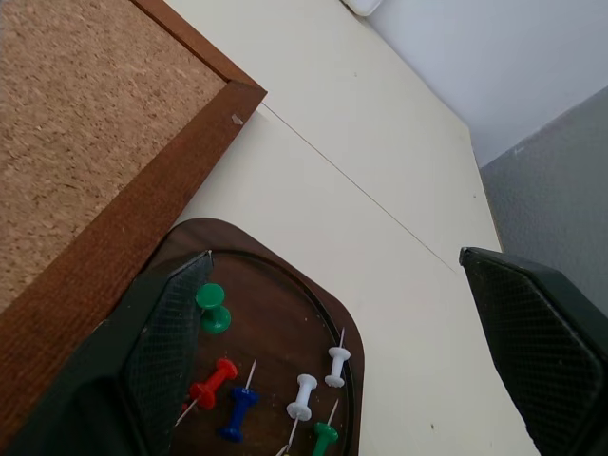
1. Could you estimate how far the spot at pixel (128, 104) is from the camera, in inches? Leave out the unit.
5.5
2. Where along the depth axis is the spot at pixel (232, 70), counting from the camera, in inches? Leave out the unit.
7.7
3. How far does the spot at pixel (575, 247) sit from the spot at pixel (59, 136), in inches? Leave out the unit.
22.4
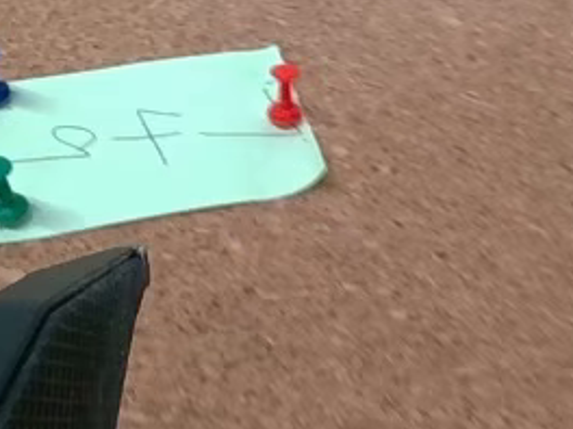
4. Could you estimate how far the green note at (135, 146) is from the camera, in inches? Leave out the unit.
7.6
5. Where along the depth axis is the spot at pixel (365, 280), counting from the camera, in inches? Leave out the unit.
6.7
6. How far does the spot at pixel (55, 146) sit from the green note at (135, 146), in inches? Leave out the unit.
0.7
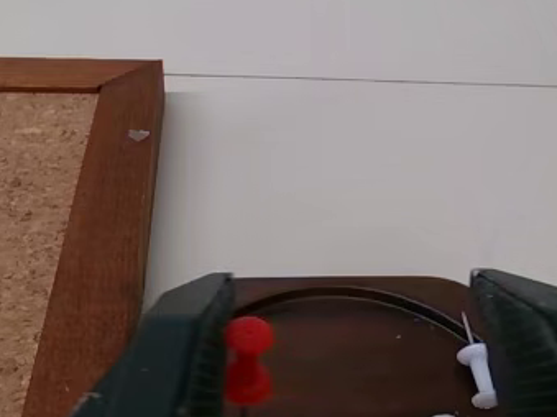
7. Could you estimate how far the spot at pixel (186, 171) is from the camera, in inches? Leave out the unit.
8.1
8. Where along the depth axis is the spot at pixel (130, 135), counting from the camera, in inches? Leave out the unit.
7.6
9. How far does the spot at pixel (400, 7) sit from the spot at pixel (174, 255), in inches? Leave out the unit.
7.3
